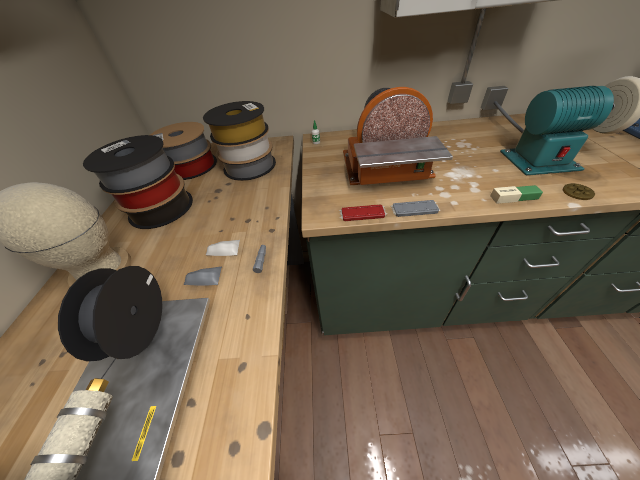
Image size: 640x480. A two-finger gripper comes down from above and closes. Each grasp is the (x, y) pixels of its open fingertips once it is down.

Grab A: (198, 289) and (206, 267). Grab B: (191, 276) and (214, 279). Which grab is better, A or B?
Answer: A

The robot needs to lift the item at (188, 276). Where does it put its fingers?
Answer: [[198, 291], [210, 265]]

